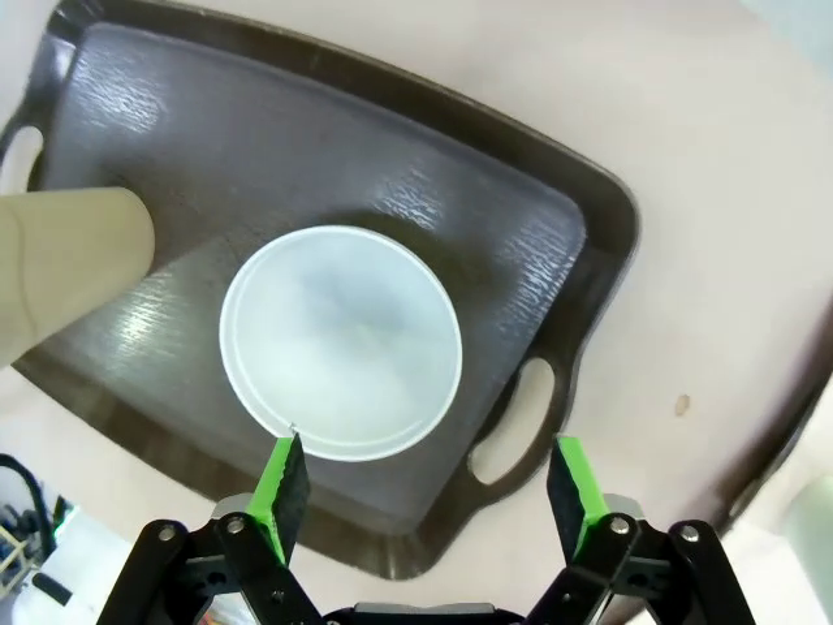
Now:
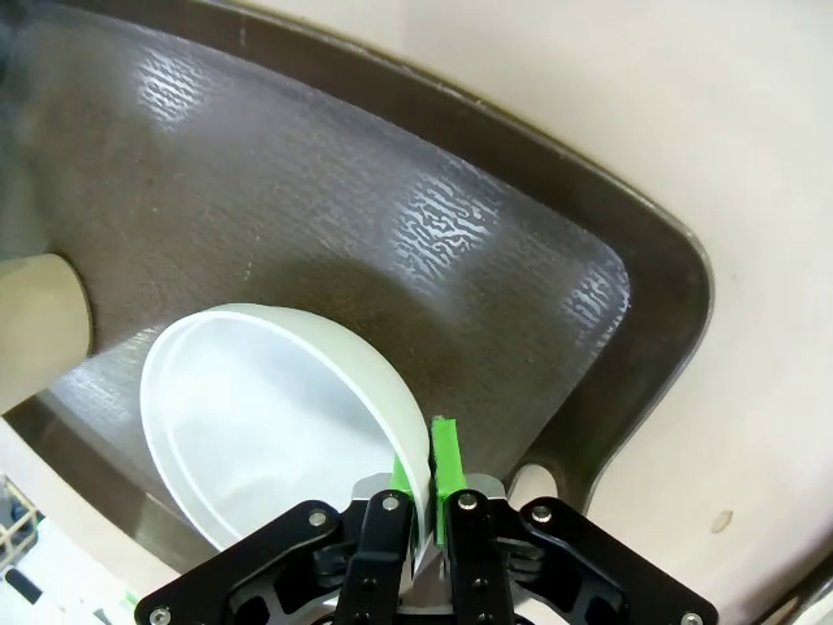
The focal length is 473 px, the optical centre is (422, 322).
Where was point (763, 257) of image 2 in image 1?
[676, 198]
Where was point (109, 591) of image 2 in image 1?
hidden
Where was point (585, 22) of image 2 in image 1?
[544, 52]
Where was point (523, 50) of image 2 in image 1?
[505, 72]
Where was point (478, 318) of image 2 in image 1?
[485, 252]
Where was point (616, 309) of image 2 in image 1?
[577, 239]
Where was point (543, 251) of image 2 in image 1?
[526, 204]
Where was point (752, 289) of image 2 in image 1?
[672, 221]
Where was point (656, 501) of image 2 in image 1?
[627, 389]
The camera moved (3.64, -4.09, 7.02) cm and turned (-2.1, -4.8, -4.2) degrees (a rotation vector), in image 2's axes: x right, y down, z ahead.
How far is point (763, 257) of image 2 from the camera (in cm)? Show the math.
Same point in image 1: (676, 198)
Lens distortion: too large to triangulate
Depth by eye ≈ 14.3 cm
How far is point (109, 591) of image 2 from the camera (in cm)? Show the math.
Same point in image 1: hidden, so can't triangulate
Depth by eye ≈ 42.6 cm
